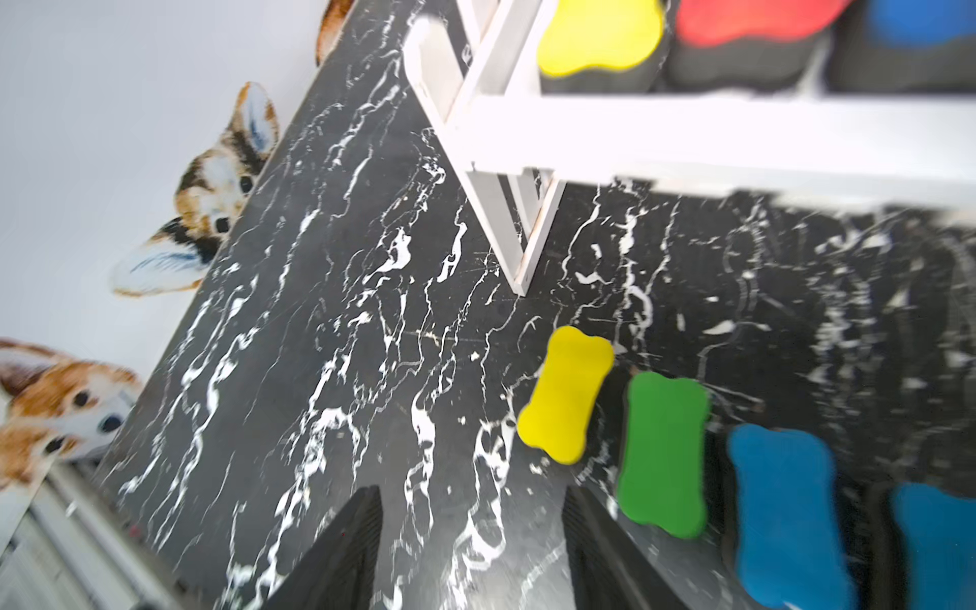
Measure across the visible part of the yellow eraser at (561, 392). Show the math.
Physical size: about 3.5 cm
Endpoints: (536, 383), (594, 405)
Apparent size = sqrt((594 - 536)^2 + (405 - 383)^2) = 62 px
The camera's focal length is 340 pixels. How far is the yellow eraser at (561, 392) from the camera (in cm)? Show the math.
Depth = focal length * physical size / apparent size = 340 * 3.5 / 62 = 19.2 cm
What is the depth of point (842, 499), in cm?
16.6
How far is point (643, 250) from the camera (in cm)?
23.6
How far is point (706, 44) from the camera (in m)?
0.097
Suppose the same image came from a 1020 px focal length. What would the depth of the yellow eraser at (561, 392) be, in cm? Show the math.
Depth = focal length * physical size / apparent size = 1020 * 3.5 / 62 = 57.6 cm
